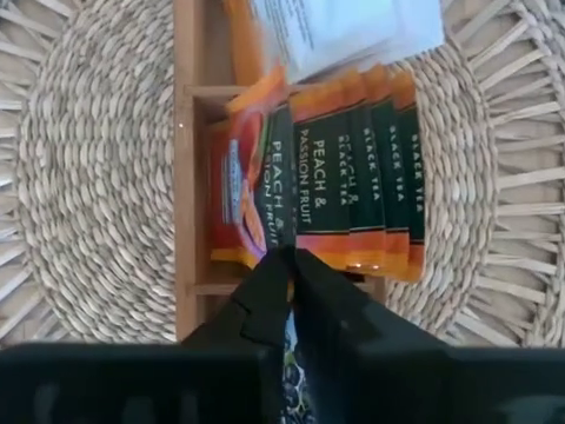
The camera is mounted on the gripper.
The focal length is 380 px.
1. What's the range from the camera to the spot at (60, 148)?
19.2 cm
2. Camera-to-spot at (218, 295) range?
14.9 cm
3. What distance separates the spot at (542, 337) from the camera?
20.5 cm
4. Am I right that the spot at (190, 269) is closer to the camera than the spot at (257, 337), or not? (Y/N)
N
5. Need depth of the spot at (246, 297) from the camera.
7.5 cm
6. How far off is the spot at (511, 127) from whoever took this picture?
20.8 cm
